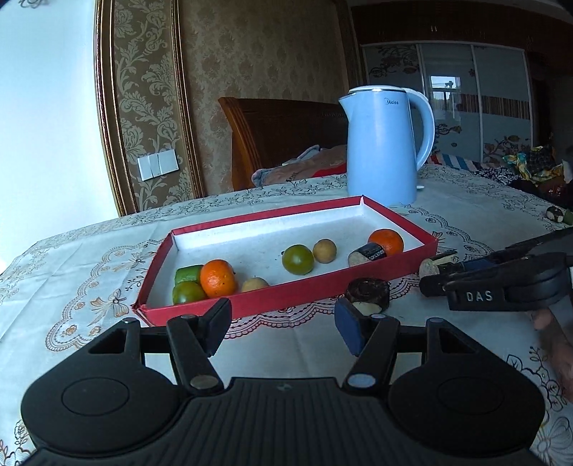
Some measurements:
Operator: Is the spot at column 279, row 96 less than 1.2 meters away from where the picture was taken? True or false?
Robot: false
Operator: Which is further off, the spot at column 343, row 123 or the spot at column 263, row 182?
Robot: the spot at column 343, row 123
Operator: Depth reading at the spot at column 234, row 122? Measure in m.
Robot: ~1.20 meters
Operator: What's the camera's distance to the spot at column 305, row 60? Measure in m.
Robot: ~1.81 meters
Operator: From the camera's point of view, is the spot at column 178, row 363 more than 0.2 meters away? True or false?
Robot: false
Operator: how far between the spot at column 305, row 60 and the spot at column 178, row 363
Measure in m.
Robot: ~2.29 meters
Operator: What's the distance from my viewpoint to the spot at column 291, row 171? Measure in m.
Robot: ~1.21 meters
